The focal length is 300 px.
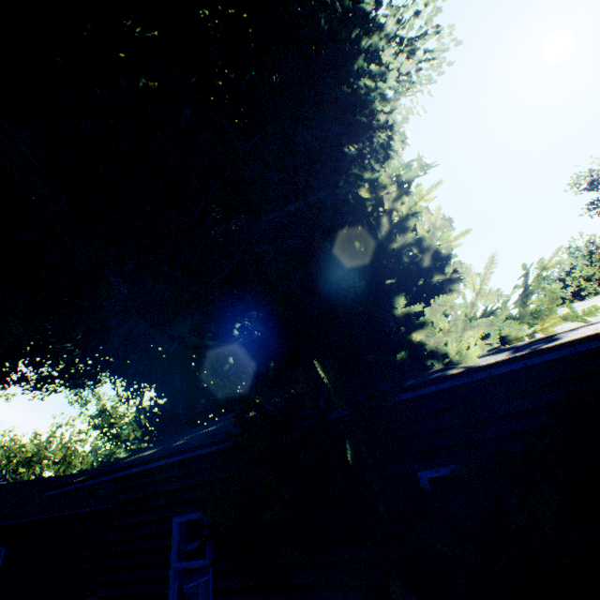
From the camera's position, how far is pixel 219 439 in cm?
477

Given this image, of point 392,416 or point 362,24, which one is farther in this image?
point 362,24

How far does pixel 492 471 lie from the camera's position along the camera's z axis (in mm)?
3451

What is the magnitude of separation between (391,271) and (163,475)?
662cm

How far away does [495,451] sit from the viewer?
3.27 m

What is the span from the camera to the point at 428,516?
3697mm

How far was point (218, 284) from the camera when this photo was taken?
4832 mm

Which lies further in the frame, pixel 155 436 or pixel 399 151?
pixel 155 436

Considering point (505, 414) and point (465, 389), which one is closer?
point (465, 389)

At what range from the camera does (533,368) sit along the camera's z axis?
13.5ft

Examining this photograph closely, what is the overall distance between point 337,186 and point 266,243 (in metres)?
2.00

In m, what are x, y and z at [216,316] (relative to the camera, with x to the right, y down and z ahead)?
(-2.53, 0.49, 9.05)

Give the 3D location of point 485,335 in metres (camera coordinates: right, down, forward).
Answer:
(2.75, 0.52, 4.46)

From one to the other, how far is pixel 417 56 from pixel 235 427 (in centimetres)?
1278

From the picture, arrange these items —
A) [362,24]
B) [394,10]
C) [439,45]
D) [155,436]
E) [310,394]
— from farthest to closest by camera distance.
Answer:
[155,436] > [439,45] > [394,10] > [362,24] > [310,394]

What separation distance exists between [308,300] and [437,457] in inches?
153

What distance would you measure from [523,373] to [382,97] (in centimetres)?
524

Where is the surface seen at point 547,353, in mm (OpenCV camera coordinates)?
(2702, 587, 3270)

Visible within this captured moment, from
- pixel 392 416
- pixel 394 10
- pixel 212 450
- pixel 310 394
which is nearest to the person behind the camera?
pixel 310 394

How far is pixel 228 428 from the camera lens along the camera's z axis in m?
6.05

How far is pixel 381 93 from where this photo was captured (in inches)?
218

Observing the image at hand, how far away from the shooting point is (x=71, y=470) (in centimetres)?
6994

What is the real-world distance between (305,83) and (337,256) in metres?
3.64
